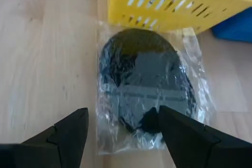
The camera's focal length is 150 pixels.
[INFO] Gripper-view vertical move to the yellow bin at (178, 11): Up
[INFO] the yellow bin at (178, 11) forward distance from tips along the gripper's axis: 0.037m
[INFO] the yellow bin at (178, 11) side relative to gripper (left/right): Right
